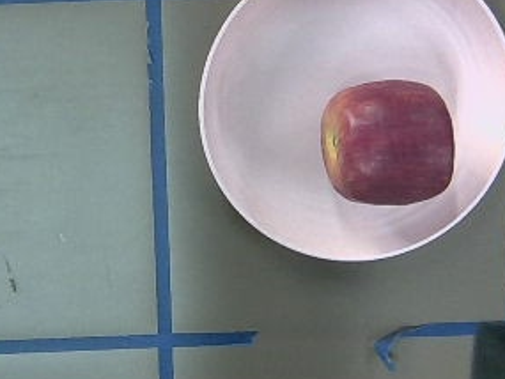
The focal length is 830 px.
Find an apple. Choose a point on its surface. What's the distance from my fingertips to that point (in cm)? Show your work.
Where the fingertips would meet: at (221, 346), depth ~ 15.9 cm
Apple: at (385, 130), depth ~ 46.3 cm
Forward = object depth - fingertip depth = 46.3 - 15.9 = 30.4 cm
Right of the fingertips ~ 11.3 cm
Down from the fingertips ~ -4.7 cm
Distance = sqrt(forward**2 + right**2 + down**2) = sqrt(30.4**2 + 11.3**2 + (-4.7)**2) = 32.8 cm
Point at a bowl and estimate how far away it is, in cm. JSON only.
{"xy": [346, 16], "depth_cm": 52.2}
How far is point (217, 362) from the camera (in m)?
0.567
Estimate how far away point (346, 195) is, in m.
0.485
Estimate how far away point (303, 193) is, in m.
0.538
